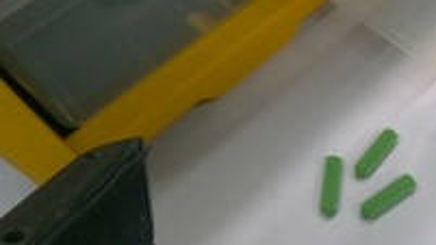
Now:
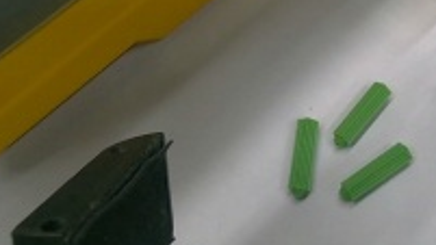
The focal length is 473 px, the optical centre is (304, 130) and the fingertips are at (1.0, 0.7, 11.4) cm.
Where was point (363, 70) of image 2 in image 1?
[376, 120]
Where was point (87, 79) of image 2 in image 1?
[163, 126]
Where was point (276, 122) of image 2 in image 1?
[308, 159]
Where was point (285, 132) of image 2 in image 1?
[316, 166]
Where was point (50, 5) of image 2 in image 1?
[138, 72]
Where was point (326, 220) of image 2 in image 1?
[349, 234]
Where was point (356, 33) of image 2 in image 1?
[370, 92]
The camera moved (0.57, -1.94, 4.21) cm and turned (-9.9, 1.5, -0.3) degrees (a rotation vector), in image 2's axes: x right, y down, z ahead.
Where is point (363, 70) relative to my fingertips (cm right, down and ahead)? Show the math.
Same point in image 1: (376, 120)
Lens distortion: small
Without the rotation = (376, 120) rotated by (9.9, -1.5, 0.3) degrees = (365, 38)
Parallax in y = 38 - 70 = -32 px
Pixels from centre = 38 - 130 = -92 px
Depth = (focal length × move down - pixels from centre × move ahead) / parallax = (473 × (-1.94) - (-92) × 4.21) / (-32) = (-917.62 - (-387.32)) / (-32) = -530.3 / (-32) = 16.6 cm
Right of the camera = (x - centre x) × depth / focal length = (363 - 304) × 16.6 / 473 = 2.1 cm
Down from the camera = (y - centre y) × depth / focal length = (70 - 130) × 16.6 / 473 = -2.1 cm
Offset = (right, down, depth) - fingertips = (2.1, -2.1, 16.6) - (1.0, 0.7, 11.4) = (1.1, -2.8, 5.2) cm
If I closed now, would that point be between the fingertips? no
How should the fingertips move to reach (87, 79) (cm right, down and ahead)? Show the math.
Same point in image 1: (163, 126)
Lens distortion: small
Without the rotation = (163, 126) rotated by (9.9, -1.5, 0.3) degrees = (147, 42)
Parallax in x = 147 - 87 = 60 px
Pixels from centre = 147 - 304 = -157 px
Depth = (focal length × move right - pixels from centre × move ahead) / parallax = (473 × 0.57 - (-157) × 4.21) / 60 = (269.61 - (-660.97)) / 60 = 930.58 / 60 = 15.5 cm
Right of the camera = (x - centre x) × depth / focal length = (87 - 304) × 15.5 / 473 = -7.1 cm
Down from the camera = (y - centre y) × depth / focal length = (79 - 130) × 15.5 / 473 = -1.7 cm
Offset = (right, down, depth) - fingertips = (-7.1, -1.7, 15.5) - (1.0, 0.7, 11.4) = (-8.1, -2.4, 4.1) cm
If I closed now, would that point be between the fingertips? no
